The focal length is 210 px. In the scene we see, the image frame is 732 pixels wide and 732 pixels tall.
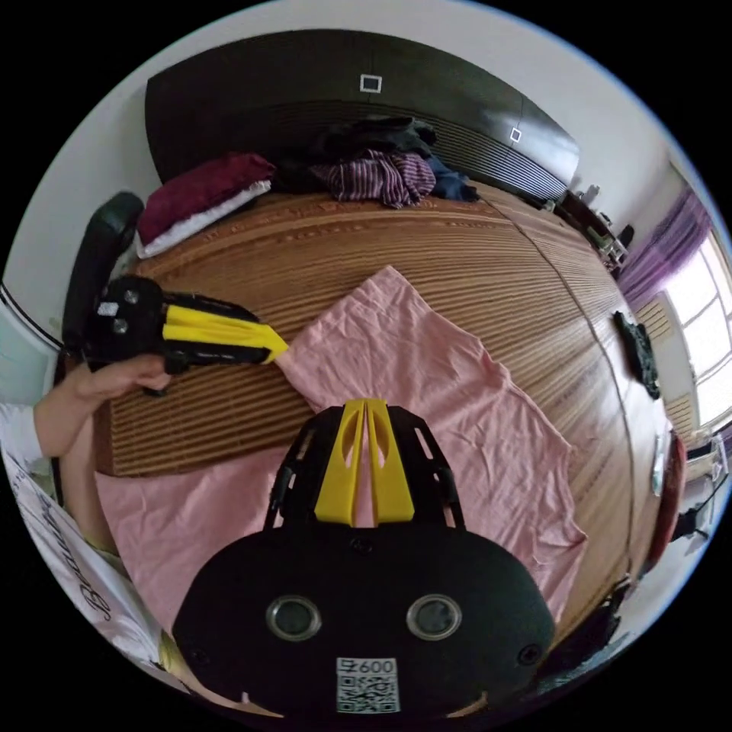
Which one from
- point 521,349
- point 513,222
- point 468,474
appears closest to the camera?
point 468,474

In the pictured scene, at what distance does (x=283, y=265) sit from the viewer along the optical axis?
412mm

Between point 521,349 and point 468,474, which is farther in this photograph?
point 521,349

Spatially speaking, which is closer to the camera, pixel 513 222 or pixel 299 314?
pixel 299 314

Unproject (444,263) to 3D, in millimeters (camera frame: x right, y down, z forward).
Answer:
(196, -280, 474)

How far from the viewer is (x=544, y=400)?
0.38 m

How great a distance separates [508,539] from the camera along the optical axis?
0.27m

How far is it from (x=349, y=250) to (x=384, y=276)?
0.383ft

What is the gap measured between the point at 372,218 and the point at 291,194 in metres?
0.31

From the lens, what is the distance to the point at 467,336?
0.39 metres

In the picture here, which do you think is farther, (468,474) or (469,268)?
(469,268)

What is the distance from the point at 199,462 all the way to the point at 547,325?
0.86m

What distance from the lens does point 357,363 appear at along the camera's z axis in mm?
346

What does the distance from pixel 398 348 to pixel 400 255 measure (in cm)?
26.2

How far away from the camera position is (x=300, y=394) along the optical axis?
325 mm

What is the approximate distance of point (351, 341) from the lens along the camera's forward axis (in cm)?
35.7

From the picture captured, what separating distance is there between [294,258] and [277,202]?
1.067ft

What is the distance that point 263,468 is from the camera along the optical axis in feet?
0.89

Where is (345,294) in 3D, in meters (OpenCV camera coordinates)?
(-0.041, -0.157, 0.400)

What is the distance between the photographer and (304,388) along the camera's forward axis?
1.056 feet

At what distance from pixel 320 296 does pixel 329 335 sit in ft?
0.30

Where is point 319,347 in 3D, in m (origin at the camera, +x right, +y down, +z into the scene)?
(-0.077, -0.047, 0.349)

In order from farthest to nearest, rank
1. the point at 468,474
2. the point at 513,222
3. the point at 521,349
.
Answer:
the point at 513,222
the point at 521,349
the point at 468,474
